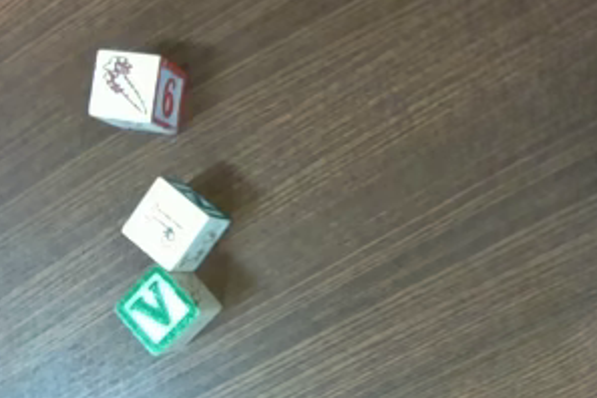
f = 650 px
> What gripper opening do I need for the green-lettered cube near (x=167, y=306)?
about 3.6 cm
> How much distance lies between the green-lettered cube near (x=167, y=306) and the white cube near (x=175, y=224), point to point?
about 3.5 cm
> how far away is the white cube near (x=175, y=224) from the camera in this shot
about 27.8 cm
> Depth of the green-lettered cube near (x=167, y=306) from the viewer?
about 27.9 cm
